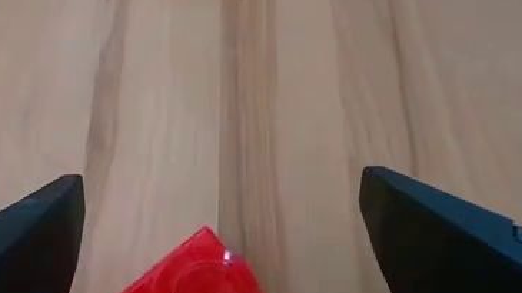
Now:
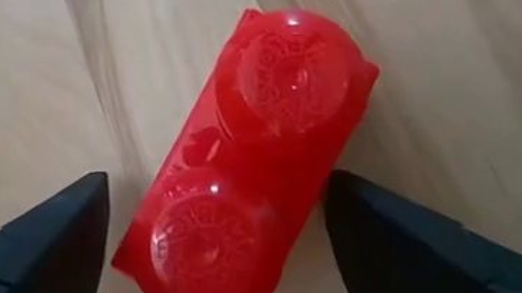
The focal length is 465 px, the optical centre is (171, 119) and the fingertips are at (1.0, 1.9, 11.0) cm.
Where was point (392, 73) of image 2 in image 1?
out of view
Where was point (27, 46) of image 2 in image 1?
[43, 165]
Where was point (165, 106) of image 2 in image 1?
[118, 264]
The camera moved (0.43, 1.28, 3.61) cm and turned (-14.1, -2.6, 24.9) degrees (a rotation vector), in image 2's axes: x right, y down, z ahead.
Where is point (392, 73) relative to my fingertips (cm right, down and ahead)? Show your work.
Match in image 1: out of view, so can't triangulate
Estimated depth ≈ 10.6 cm
Right of the camera = (x - centre x) * depth / focal length = (392 - 171) * 10.6 / 465 = 5.0 cm
Down from the camera = (y - centre y) * depth / focal length = (73 - 119) * 10.6 / 465 = -1.0 cm
Offset = (right, down, depth) - fingertips = (5.0, -1.0, 10.6) - (1.0, 1.9, 11.0) = (4.0, -2.9, -0.4) cm
Between the fingers? no
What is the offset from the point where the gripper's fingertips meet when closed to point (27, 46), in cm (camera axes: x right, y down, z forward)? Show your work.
Match in image 1: (43, 165)
Lens distortion: small
With the camera's turn undone = (43, 165) rotated by (14.1, 2.6, -24.9) degrees = (72, 98)
Parallax in y = 98 - 46 = 52 px
Pixels from centre = 98 - 119 = -21 px
Depth = (focal length * move down - pixels from centre * move ahead) / parallax = (465 * 1.28 - (-21) * 3.61) / 52 = (595.2 - (-75.81)) / 52 = 671.01 / 52 = 12.9 cm
Right of the camera = (x - centre x) * depth / focal length = (27 - 171) * 12.9 / 465 = -4.0 cm
Down from the camera = (y - centre y) * depth / focal length = (46 - 119) * 12.9 / 465 = -2.0 cm
Offset = (right, down, depth) - fingertips = (-4.0, -2.0, 12.9) - (1.0, 1.9, 11.0) = (-5.0, -3.9, 1.9) cm
Between the fingers? no
